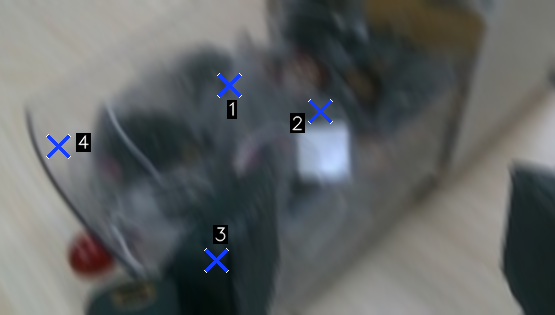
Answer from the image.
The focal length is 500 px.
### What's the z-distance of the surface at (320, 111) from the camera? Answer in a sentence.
Along the camera's viewing axis, the surface at (320, 111) is 21.0 centimeters out.

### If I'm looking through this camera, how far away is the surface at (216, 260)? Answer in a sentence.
The surface at (216, 260) is at a depth of 7.3 centimeters.

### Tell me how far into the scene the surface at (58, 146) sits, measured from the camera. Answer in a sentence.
The camera depth at the surface at (58, 146) is 20.9 centimeters.

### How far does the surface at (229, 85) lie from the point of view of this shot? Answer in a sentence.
The z-distance from the camera to the surface at (229, 85) is 22.3 centimeters.

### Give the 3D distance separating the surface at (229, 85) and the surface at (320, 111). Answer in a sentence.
The distance separating the surface at (229, 85) and the surface at (320, 111) is roughly 4.3 centimeters.

